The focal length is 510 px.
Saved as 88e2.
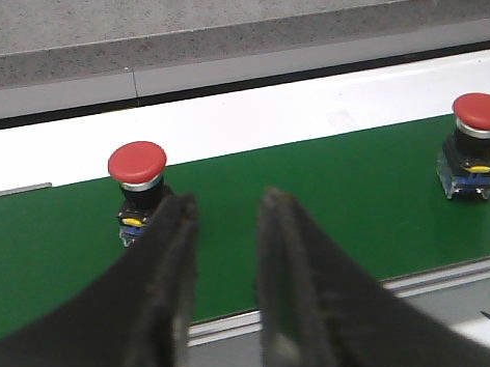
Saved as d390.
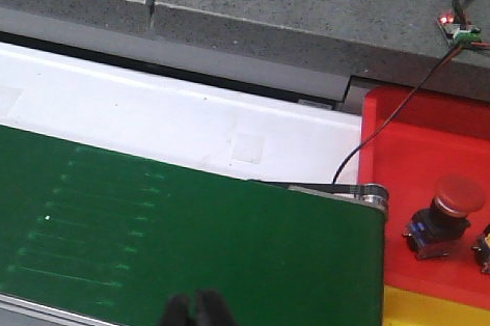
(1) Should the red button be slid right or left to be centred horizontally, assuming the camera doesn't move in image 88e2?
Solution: right
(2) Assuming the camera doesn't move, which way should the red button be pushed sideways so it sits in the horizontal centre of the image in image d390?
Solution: left
